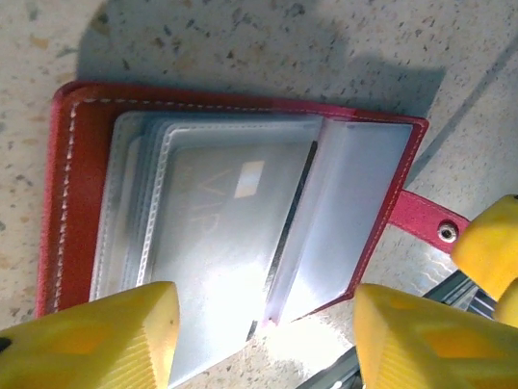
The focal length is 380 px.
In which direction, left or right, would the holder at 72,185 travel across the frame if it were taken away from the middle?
left
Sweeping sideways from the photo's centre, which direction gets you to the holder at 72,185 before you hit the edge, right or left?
left
